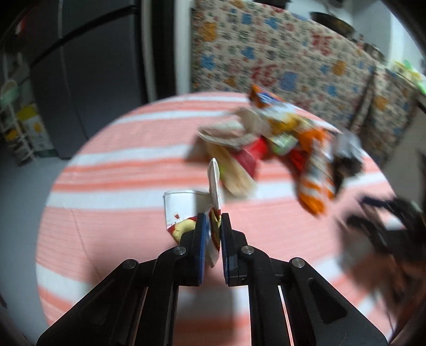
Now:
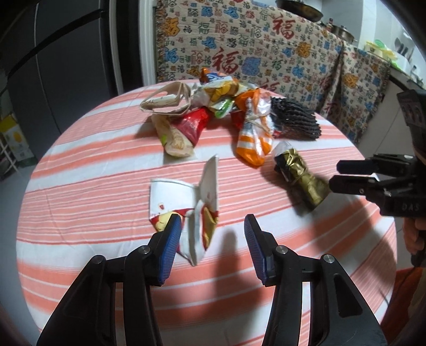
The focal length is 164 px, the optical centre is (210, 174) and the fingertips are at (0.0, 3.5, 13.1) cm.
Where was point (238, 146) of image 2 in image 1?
[303, 192]
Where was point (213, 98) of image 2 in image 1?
[276, 132]
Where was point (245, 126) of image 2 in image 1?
[309, 169]
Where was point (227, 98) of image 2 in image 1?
[289, 133]
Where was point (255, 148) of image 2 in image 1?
[321, 198]
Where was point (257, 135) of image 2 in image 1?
[322, 182]
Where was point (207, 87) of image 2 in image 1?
[271, 118]
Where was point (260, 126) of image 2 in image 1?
[324, 171]
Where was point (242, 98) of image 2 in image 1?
[308, 137]
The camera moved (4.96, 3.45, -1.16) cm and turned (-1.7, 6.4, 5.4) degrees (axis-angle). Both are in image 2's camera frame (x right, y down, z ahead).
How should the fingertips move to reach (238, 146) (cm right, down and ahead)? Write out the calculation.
Match in image 1: (303, 192)
Lens distortion: too large to triangulate
Depth by eye ≈ 19.6 cm
Right of the camera = (x - centre x) × depth / focal length = (238 - 210) × 19.6 / 164 = 3.3 cm
Down from the camera = (y - centre y) × depth / focal length = (146 - 174) × 19.6 / 164 = -3.3 cm
From the fingertips = (right, down, depth) - fingertips = (3.3, -3.3, 19.6) - (0.0, 3.5, 13.1) = (3.3, -6.8, 6.5) cm
If I closed now, would that point be between the fingertips? no
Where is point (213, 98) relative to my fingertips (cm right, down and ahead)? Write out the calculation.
Match in image 1: (276, 132)
Lens distortion: too large to triangulate
Depth by eye ≈ 20.2 cm
Right of the camera ≈ 0.4 cm
Down from the camera ≈ -10.0 cm
From the fingertips = (right, down, depth) - fingertips = (0.4, -10.0, 20.2) - (0.0, 3.5, 13.1) = (0.4, -13.5, 7.1) cm
If I closed now, would that point be between the fingertips? no
